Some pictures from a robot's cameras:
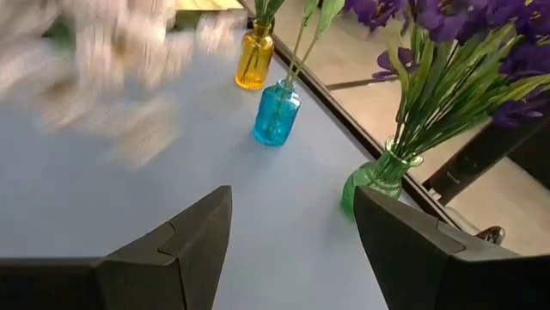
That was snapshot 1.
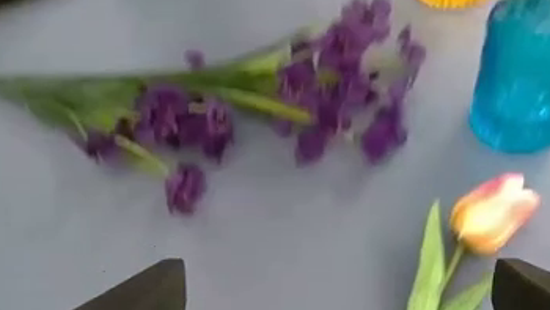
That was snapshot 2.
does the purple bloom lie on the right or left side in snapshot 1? Right.
